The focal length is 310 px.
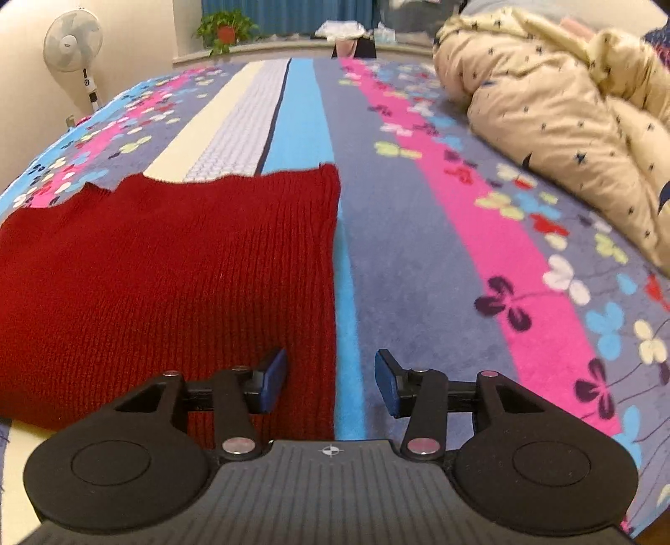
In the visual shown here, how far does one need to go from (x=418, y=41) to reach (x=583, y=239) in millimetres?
1956

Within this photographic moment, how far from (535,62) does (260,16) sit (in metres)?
2.344

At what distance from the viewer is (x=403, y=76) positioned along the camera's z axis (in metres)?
0.992

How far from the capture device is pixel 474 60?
480 mm

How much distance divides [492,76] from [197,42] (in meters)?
2.172

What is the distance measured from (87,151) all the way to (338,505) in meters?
0.850

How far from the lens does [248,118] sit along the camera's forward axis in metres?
0.578

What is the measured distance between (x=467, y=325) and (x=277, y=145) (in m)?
0.400

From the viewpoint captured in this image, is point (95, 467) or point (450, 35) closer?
point (95, 467)

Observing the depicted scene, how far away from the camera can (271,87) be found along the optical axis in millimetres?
782

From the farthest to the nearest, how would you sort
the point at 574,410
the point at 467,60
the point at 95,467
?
the point at 467,60 → the point at 574,410 → the point at 95,467

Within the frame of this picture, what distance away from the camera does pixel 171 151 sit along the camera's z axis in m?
0.476

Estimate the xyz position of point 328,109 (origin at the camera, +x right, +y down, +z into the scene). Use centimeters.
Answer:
(-0.4, -37.9, 62.3)

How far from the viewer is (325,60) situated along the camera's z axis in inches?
45.56

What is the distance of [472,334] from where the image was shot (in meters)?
0.235

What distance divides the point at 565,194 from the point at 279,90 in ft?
2.467

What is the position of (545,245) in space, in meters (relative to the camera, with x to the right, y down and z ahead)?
(0.268, -0.044, 0.324)

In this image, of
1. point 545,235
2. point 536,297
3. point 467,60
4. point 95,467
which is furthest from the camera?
point 467,60

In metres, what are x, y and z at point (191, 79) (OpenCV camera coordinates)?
(-0.568, -0.823, 0.993)

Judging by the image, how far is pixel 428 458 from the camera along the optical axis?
0.053 meters

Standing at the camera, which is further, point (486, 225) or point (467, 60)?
point (467, 60)

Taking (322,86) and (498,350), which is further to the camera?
(322,86)

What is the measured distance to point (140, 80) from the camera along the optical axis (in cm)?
148.1
